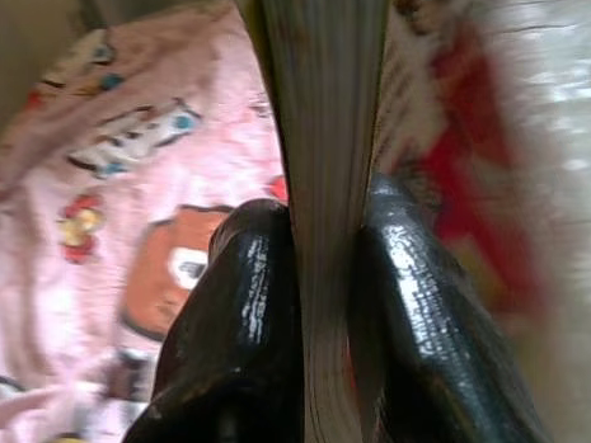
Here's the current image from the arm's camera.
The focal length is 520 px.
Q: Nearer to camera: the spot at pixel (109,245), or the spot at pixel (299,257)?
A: Closer: the spot at pixel (299,257)
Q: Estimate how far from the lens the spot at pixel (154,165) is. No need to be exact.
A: About 752 mm from the camera.
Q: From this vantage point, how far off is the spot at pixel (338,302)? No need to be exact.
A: The camera is 82 mm from the spot at pixel (338,302).
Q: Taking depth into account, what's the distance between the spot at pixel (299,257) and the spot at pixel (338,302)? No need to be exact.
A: Looks like 12 mm.
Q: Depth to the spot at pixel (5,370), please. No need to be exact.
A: The camera is 517 mm from the spot at pixel (5,370).
